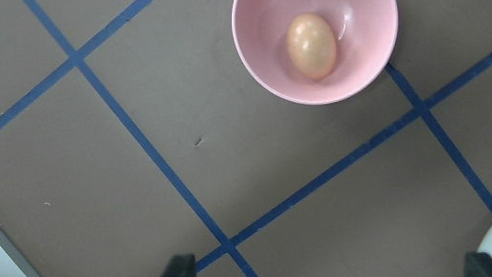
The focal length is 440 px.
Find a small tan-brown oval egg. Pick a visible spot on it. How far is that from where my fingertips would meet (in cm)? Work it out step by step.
Where the fingertips would meet: pixel (327, 264), depth ≈ 16.0 cm
Small tan-brown oval egg: pixel (311, 38), depth ≈ 37.7 cm
Ahead = object depth - fingertip depth = 37.7 - 16.0 = 21.7 cm
Right of the fingertips ≈ 0.2 cm
Down from the fingertips ≈ -11.4 cm
Distance = √(ahead² + right² + down²) = √(21.7² + 0.2² + (-11.4)²) = 24.5 cm
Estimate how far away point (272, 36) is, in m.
0.41
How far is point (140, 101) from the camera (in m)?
0.43
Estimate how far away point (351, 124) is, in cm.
42.3
